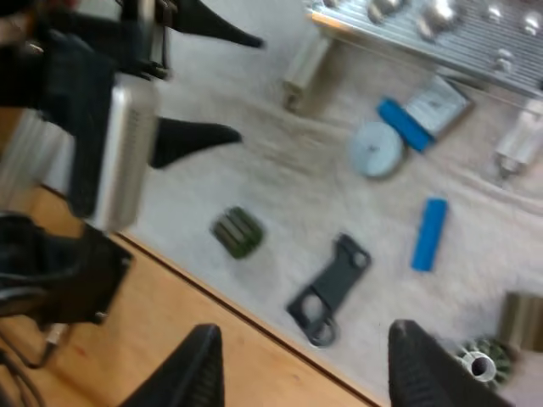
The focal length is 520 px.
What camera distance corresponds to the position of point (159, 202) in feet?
2.00

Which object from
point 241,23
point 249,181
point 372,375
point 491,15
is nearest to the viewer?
point 491,15

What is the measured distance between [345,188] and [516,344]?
0.20 metres

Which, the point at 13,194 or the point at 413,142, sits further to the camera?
the point at 13,194

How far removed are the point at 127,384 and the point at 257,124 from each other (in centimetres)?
32.4

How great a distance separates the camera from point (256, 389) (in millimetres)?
507

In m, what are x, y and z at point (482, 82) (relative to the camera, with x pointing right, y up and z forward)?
(0.162, 0.103, 0.414)

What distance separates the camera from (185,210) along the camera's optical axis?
59.0cm

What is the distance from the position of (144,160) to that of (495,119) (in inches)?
12.43

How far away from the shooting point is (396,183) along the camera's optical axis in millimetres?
481

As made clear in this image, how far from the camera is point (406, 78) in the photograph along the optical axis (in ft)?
1.63

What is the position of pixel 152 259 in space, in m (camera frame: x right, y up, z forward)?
(-0.146, -0.054, 0.601)

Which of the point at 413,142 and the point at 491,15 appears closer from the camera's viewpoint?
the point at 491,15

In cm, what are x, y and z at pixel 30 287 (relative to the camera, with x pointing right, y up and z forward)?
(-24.1, -7.3, 50.7)

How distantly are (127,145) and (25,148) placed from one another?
0.53 m

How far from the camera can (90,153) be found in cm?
26.6

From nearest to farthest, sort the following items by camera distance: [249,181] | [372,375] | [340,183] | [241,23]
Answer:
[372,375], [340,183], [249,181], [241,23]

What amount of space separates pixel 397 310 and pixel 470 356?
81mm

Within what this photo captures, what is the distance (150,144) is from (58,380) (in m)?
0.47

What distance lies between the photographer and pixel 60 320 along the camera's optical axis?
576 millimetres

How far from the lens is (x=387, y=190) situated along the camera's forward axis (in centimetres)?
48.3

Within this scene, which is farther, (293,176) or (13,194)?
(13,194)

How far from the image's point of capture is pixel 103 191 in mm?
269
